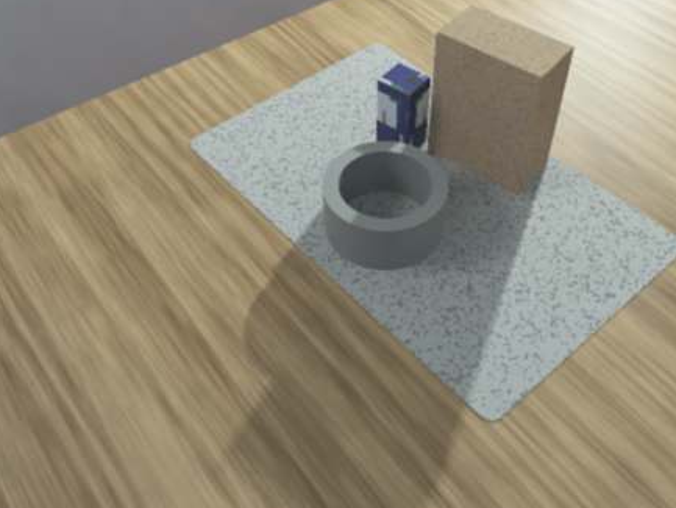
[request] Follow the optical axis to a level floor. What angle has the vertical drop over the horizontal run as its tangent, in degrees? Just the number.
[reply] 51
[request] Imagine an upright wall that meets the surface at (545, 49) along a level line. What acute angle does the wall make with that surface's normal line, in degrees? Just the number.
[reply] 0
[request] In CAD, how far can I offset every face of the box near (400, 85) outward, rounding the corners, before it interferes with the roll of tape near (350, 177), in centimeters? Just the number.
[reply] 3
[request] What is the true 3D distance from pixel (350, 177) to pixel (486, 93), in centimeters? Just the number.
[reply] 13
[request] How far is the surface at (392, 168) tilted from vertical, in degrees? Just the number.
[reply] 0
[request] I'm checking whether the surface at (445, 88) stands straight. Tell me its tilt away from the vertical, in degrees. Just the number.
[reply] 0
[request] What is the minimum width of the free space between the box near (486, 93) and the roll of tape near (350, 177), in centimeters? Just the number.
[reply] 5
